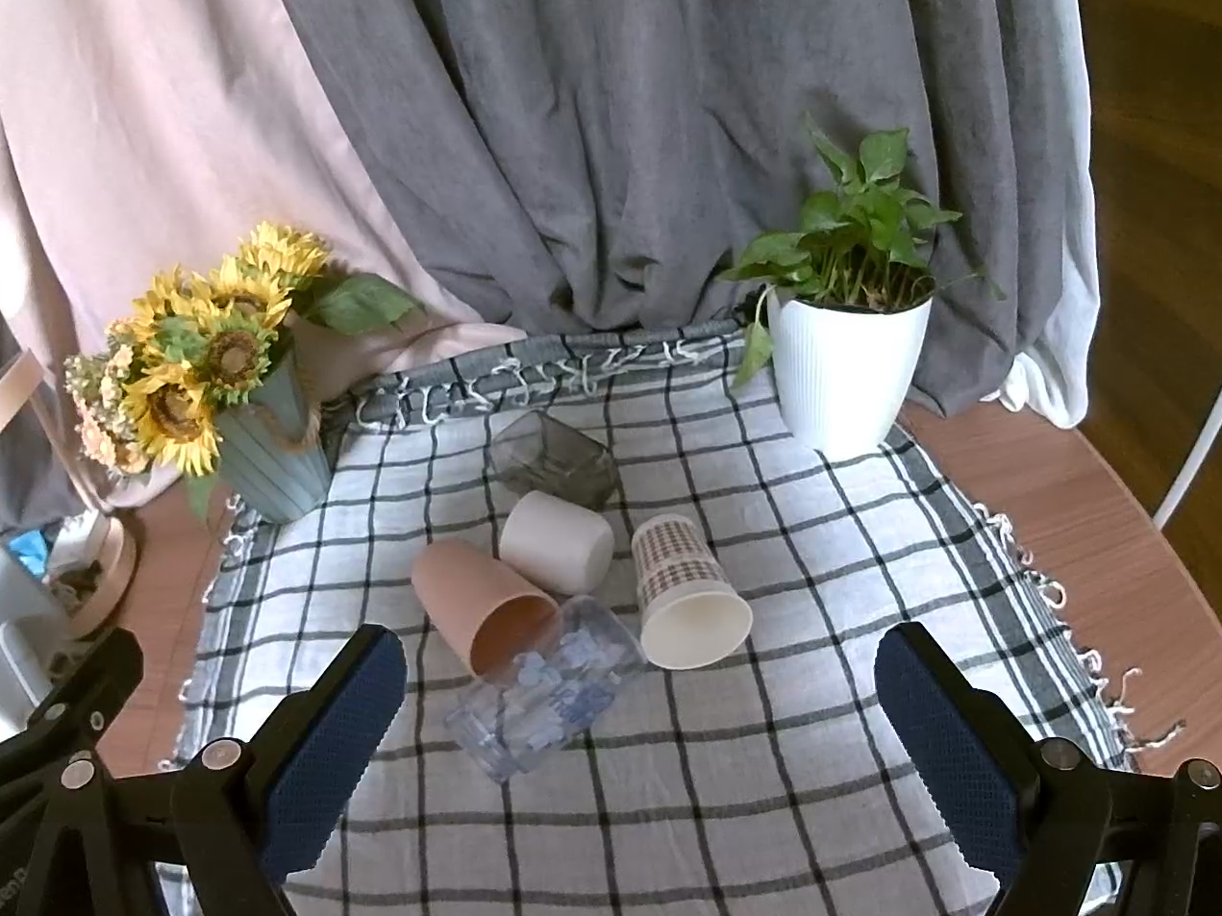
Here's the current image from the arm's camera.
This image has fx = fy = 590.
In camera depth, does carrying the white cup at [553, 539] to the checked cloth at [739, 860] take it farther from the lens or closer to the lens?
closer
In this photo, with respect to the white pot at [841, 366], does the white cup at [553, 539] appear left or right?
left
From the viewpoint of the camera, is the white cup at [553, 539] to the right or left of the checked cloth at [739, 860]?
left
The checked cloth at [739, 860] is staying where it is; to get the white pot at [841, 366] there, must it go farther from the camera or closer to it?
closer
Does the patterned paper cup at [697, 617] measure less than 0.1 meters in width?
yes
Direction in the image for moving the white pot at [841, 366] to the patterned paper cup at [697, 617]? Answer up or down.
down
